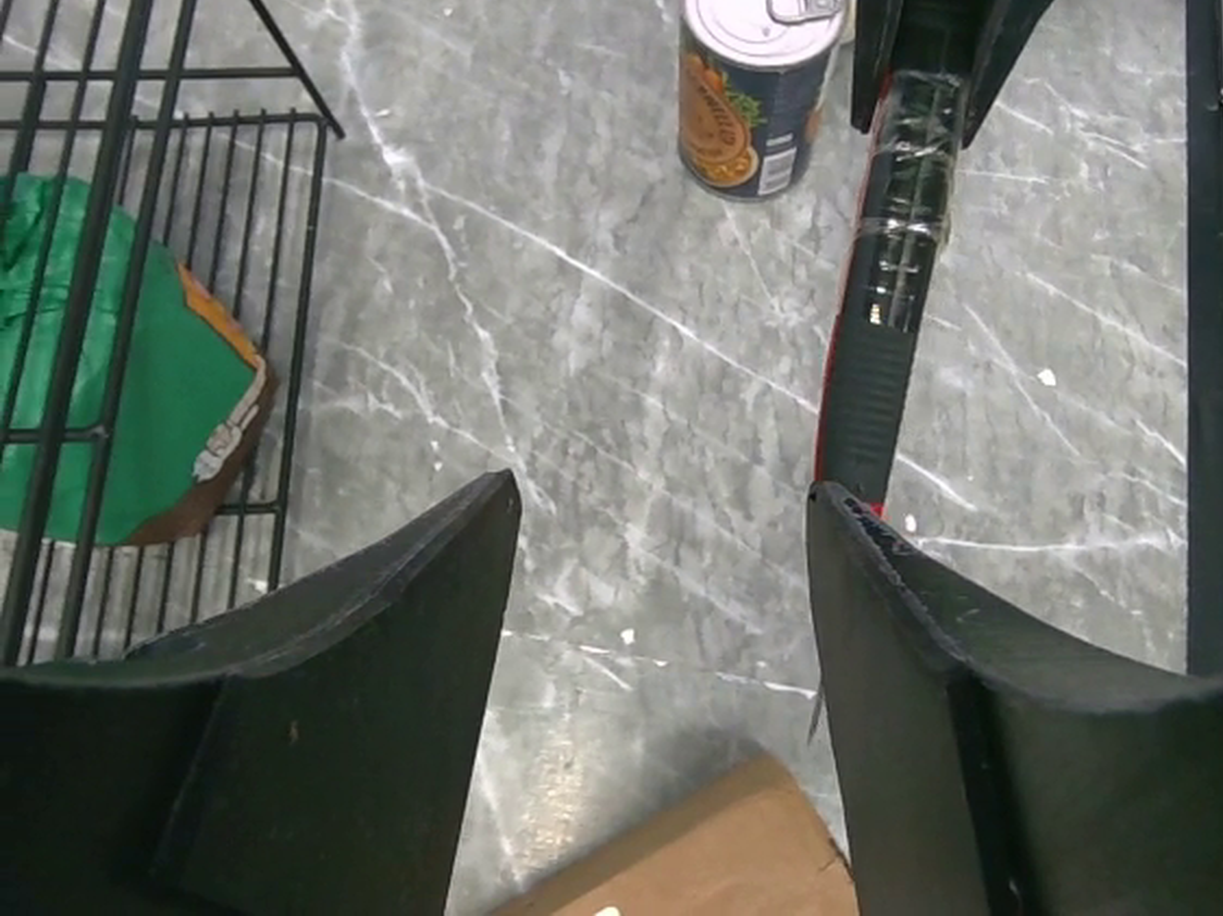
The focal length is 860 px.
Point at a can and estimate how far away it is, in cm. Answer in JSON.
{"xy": [762, 22], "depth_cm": 36.6}
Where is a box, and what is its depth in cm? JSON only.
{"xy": [743, 849], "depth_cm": 28.7}
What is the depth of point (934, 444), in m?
0.418
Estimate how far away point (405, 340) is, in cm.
42.7
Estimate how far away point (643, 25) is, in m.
0.494
